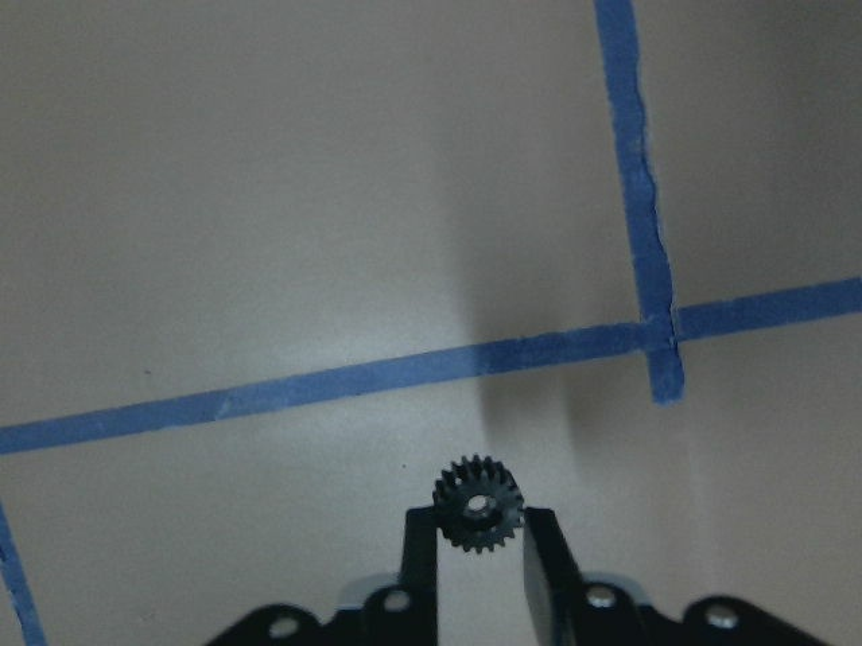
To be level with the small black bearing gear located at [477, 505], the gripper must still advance 1.0 cm.
